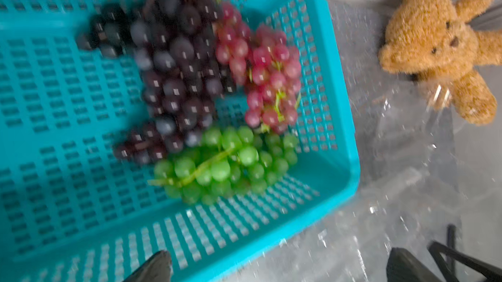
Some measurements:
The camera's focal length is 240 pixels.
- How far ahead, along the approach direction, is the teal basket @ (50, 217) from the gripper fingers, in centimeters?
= 9.4
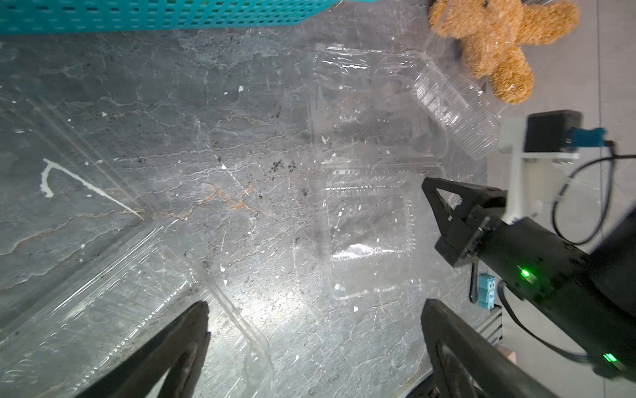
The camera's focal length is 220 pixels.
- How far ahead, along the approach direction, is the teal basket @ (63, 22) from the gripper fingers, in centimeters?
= 11.6
